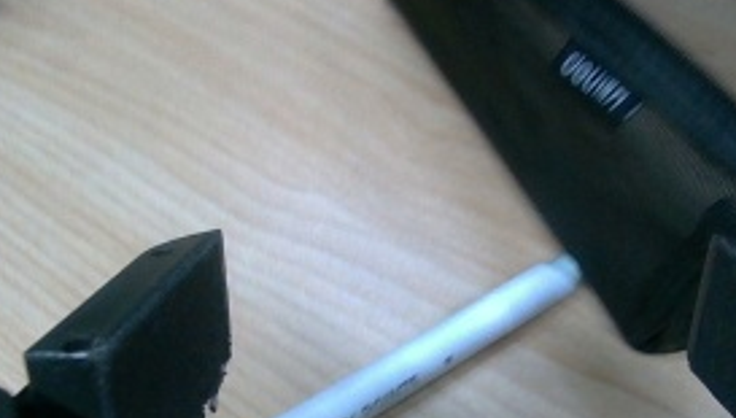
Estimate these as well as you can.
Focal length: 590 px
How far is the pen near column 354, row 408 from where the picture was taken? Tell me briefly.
The pen near column 354, row 408 appears at a camera distance of 0.147 meters.
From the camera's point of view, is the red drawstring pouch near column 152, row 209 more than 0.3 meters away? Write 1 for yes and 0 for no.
I can't spot any red drawstring pouch.
